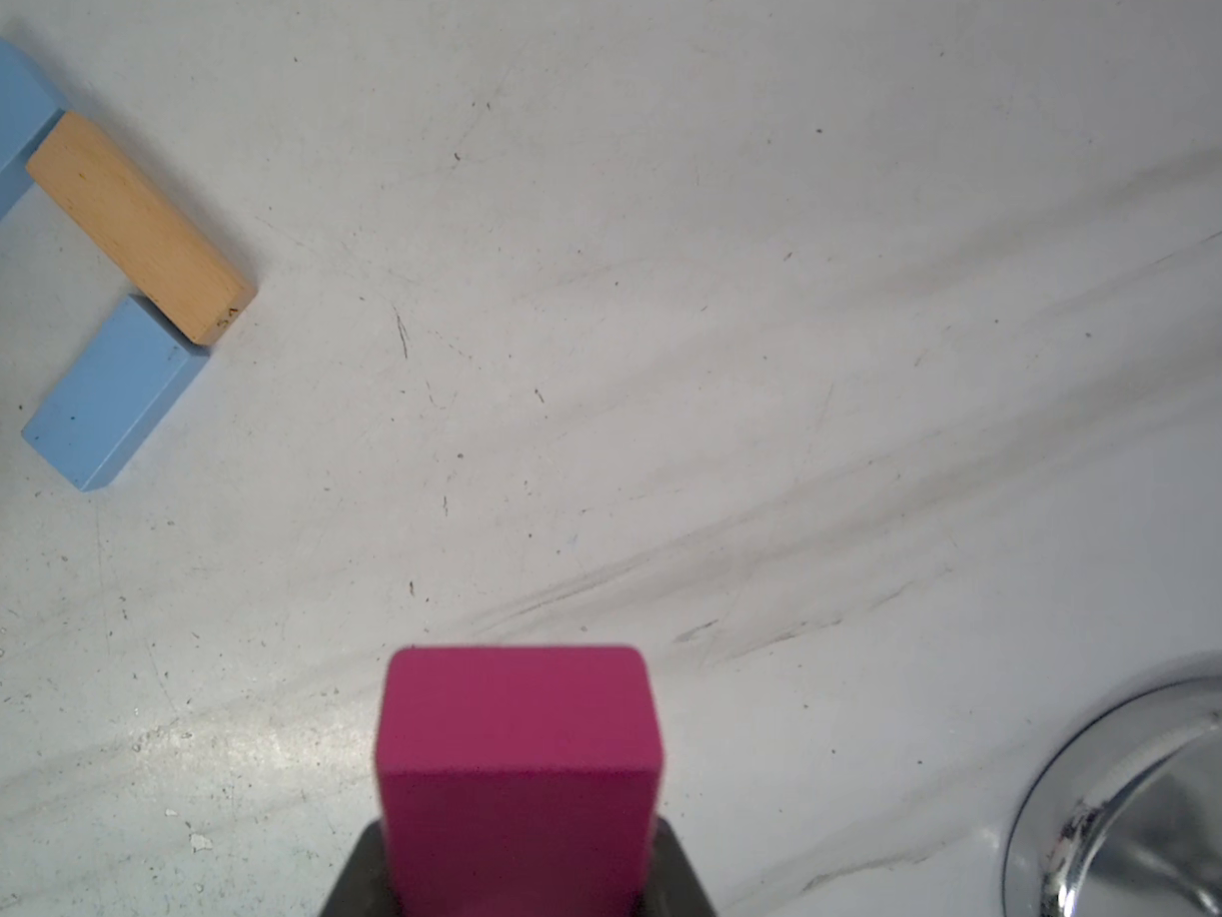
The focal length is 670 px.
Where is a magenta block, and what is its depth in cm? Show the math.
Position in the image: (505, 897)
Endpoints: (385, 841), (650, 841)
Size in pixels = 650 - 385 = 265 px
Actual size ≈ 2.7 cm
Distance = focal length × actual size / size in pixels = 670 × 2.7 / 265 = 6.8 cm
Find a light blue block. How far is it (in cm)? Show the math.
Position in the image: (138, 363)
Endpoints: (56, 469), (169, 324)
Size in pixels = √((169 - 56)² + (469 - 324)²) = 184 px
Actual size ≈ 6.1 cm
Distance = focal length × actual size / size in pixels = 670 × 6.1 / 184 = 22.2 cm
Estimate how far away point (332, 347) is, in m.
0.239
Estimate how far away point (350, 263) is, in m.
0.235
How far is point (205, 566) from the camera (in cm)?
24.8
